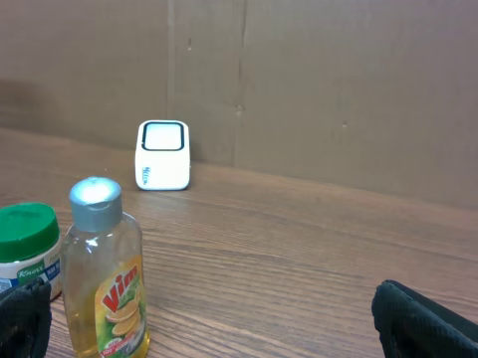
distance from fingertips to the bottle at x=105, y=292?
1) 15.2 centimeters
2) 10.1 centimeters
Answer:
1
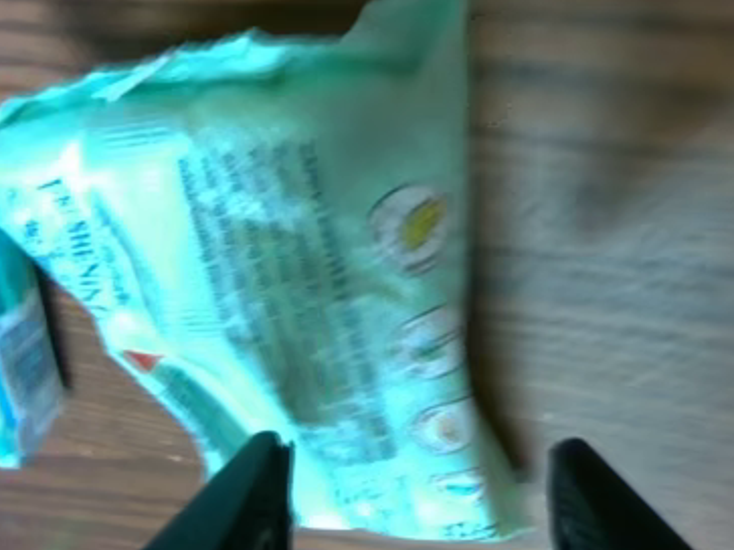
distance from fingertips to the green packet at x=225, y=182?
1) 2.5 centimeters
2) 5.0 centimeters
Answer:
2
